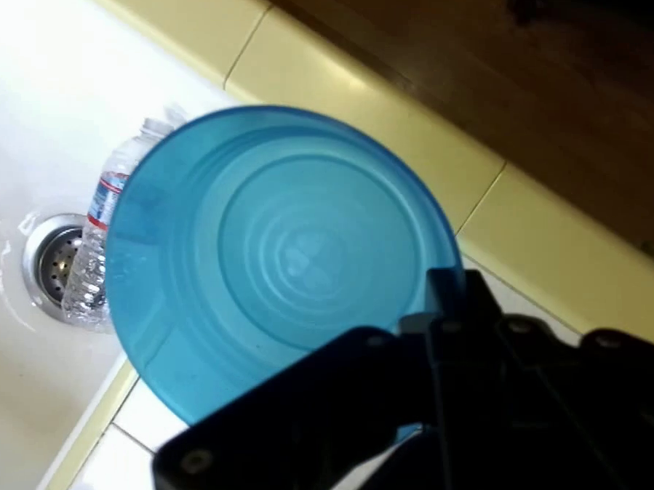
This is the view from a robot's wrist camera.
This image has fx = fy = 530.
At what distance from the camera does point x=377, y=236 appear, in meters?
0.19 meters

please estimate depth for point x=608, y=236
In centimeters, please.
28 centimeters

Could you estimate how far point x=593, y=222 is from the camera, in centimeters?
28 centimeters

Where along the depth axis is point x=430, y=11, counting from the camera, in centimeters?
111 centimeters

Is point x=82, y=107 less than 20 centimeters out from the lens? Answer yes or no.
no

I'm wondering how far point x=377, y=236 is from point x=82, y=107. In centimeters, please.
40 centimeters

